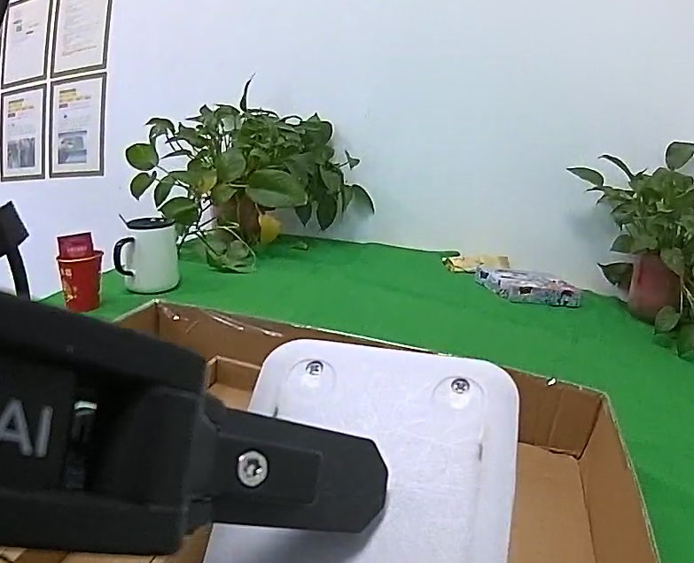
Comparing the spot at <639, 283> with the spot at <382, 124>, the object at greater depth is the spot at <382, 124>.
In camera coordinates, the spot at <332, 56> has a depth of 127 cm.
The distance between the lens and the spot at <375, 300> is 90 cm.
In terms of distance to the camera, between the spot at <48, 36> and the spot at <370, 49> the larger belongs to the spot at <48, 36>.
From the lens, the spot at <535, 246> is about 125 cm away.
